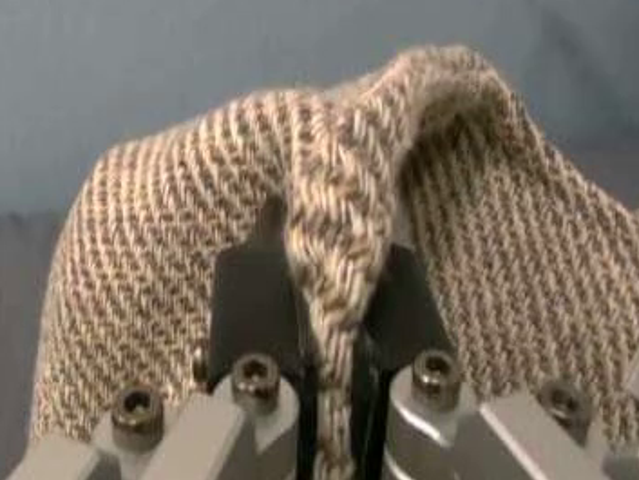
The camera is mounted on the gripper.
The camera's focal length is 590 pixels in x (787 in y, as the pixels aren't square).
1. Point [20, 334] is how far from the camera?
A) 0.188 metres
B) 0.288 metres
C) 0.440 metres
C) 0.440 metres
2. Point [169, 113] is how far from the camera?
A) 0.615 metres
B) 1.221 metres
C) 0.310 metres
A) 0.615 metres
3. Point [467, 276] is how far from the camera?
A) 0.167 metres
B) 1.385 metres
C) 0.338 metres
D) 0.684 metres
A) 0.167 metres
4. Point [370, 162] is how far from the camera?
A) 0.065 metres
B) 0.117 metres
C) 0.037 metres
B) 0.117 metres
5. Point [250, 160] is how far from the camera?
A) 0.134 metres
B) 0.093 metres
A) 0.134 metres
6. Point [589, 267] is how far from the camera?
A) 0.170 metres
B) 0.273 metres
A) 0.170 metres
